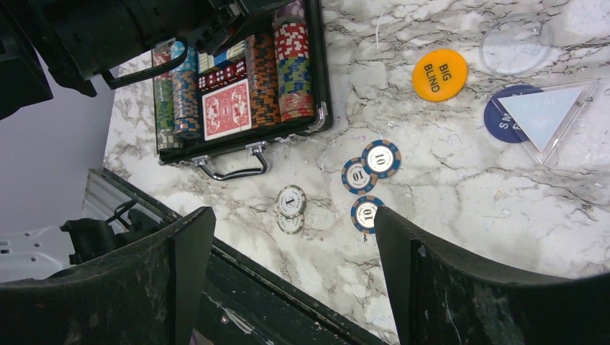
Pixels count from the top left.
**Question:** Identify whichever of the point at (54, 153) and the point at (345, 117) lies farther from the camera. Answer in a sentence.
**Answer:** The point at (54, 153) is the farther one.

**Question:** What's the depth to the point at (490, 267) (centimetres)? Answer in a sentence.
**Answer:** It's about 7.6 cm away.

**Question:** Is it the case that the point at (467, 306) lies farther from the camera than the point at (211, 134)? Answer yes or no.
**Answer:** No

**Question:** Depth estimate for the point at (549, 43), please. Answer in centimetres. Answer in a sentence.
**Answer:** I'd estimate 24.8 cm.

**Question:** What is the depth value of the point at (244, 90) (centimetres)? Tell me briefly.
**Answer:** Estimated at 39.4 cm.

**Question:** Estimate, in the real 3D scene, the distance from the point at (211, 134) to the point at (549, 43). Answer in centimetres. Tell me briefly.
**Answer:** roughly 37.4 cm

